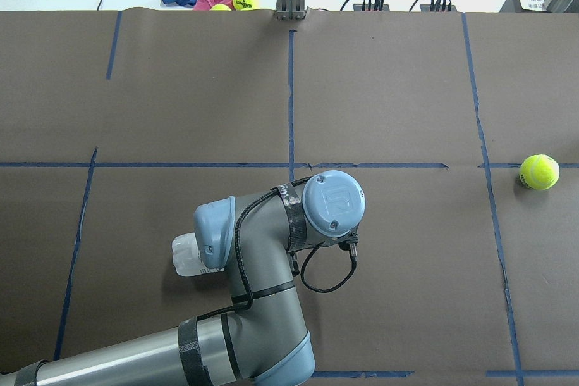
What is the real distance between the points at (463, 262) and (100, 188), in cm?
71.6
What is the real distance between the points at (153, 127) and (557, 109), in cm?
86.1
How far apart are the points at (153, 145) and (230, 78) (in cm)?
22.4
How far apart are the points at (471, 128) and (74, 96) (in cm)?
84.8
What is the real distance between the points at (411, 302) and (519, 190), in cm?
32.6
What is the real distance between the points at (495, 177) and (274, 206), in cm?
58.1
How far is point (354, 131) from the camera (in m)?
0.929
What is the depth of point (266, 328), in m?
0.476
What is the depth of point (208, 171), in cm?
89.3
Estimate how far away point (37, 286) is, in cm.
80.5
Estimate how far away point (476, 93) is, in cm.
96.9
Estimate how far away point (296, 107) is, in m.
0.944
